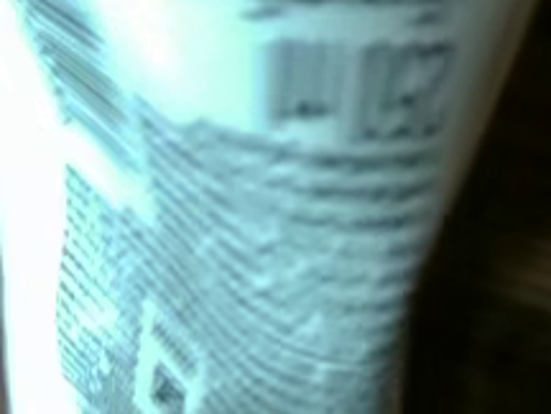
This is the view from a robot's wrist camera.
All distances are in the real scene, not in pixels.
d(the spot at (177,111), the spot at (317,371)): 29mm
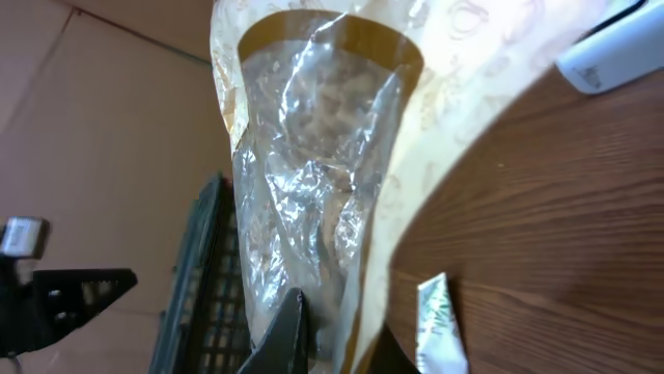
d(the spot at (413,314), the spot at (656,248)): 289mm
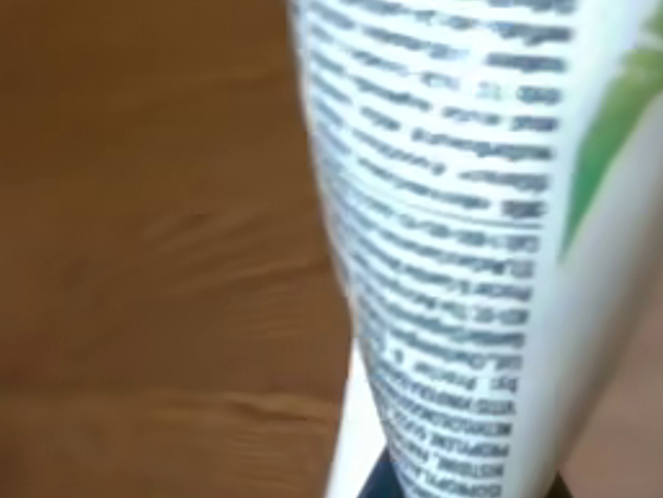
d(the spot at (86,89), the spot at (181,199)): 141mm
